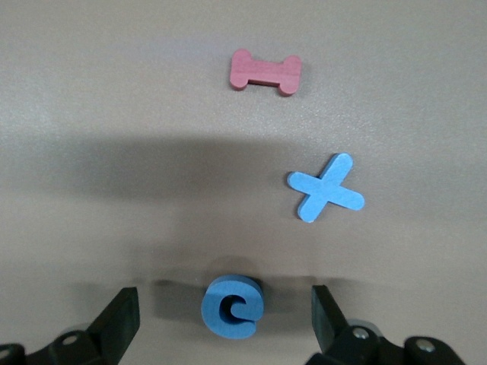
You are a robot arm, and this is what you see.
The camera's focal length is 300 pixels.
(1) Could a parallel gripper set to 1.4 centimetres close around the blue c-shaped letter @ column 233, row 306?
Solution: no
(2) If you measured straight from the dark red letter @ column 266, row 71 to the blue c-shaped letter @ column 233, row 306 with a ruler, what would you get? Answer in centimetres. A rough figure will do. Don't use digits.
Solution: eleven centimetres
